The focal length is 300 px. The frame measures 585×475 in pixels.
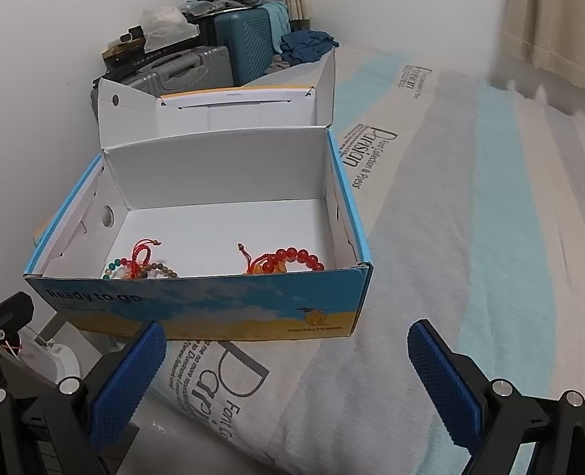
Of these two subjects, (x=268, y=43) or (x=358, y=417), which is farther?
(x=268, y=43)

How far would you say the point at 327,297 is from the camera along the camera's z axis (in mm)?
242

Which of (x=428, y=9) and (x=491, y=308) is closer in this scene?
(x=491, y=308)

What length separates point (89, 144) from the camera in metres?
0.820

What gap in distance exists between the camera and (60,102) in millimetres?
663

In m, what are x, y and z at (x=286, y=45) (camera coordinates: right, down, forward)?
(-0.022, -0.796, 1.059)

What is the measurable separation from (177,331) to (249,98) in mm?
483

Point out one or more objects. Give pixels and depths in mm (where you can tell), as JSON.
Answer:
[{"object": "red cord", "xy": [138, 263]}, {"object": "red bead bracelet", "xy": [285, 256]}, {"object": "teal suitcase", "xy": [243, 42], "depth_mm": 909}]

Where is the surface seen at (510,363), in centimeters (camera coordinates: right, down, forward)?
(25.0, 14.3, 25.3)

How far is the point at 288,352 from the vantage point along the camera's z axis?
0.292 metres

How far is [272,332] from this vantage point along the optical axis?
11.26 inches

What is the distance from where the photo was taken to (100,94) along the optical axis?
0.353 m

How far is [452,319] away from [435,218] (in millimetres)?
176

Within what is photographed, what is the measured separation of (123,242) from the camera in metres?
0.402

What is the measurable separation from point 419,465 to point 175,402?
0.276 m

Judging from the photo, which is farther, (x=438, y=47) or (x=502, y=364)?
(x=438, y=47)

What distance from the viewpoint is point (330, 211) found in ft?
1.297

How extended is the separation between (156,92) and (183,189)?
49.7 centimetres
